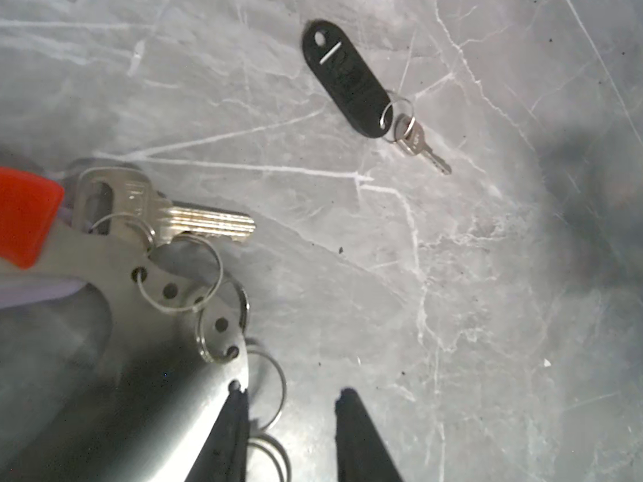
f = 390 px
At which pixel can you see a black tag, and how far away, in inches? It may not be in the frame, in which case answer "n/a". (347, 82), 5.9 inches
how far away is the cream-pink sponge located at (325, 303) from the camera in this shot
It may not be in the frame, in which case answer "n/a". n/a
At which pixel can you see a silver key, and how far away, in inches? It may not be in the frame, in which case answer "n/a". (177, 215), 4.6 inches
